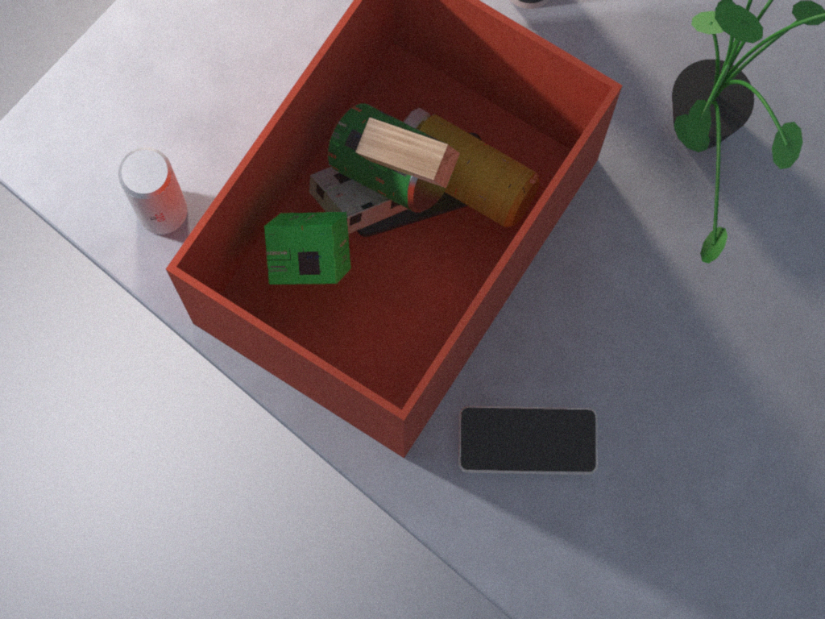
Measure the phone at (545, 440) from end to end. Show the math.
True size ≈ 14.1 cm
Opposite edges: (458, 439), (597, 441)
Size in the image = sqrt((597 - 458)^2 + (441 - 439)^2) = 139 px
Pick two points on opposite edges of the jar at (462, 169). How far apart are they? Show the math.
True size ≈ 6.2 cm
Opposite edges: (449, 193), (479, 140)
Size in the image = sqrt((479 - 449)^2 + (193 - 140)^2) = 61 px
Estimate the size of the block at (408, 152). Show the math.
True size ≈ 9.3 cm
Opposite edges: (363, 136), (453, 168)
Size in the image = sqrt((453 - 363)^2 + (168 - 136)^2) = 96 px
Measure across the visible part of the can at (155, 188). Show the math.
True size ≈ 5.2 cm
Opposite edges: (129, 202), (176, 179)
Size in the image = sqrt((176 - 129)^2 + (202 - 179)^2) = 52 px
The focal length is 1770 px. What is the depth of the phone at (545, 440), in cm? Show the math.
Depth = focal length * true size / size in the image = 1770 * 14.1 / 139 = 179.5 cm
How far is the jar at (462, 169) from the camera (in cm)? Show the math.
Depth = focal length * true size / size in the image = 1770 * 6.2 / 61 = 179.9 cm
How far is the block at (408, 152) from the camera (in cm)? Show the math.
Depth = focal length * true size / size in the image = 1770 * 9.3 / 96 = 171.5 cm
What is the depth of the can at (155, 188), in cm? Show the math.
Depth = focal length * true size / size in the image = 1770 * 5.2 / 52 = 177.0 cm
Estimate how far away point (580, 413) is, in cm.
181.0
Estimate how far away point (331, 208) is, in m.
1.800
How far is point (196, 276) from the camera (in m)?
1.712
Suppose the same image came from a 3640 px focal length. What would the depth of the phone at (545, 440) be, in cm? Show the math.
Depth = focal length * true size / size in the image = 3640 * 14.1 / 139 = 369.2 cm
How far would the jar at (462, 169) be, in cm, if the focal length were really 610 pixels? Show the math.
Depth = focal length * true size / size in the image = 610 * 6.2 / 61 = 62.0 cm
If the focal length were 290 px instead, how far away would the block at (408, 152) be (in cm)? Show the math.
Depth = focal length * true size / size in the image = 290 * 9.3 / 96 = 28.1 cm
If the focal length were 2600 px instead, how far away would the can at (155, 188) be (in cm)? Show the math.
Depth = focal length * true size / size in the image = 2600 * 5.2 / 52 = 260.0 cm
